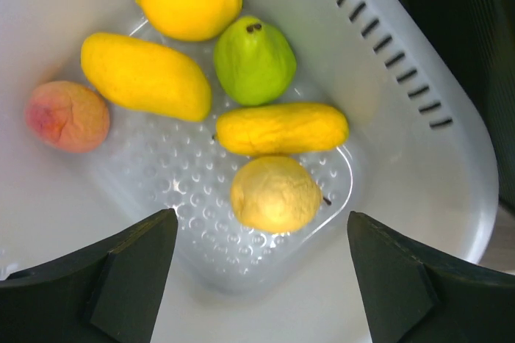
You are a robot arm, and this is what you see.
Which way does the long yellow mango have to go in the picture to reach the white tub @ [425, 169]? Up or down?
Down.
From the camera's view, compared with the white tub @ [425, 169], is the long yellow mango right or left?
Left.
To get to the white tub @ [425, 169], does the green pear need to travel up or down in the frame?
Down.
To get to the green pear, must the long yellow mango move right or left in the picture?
Right.
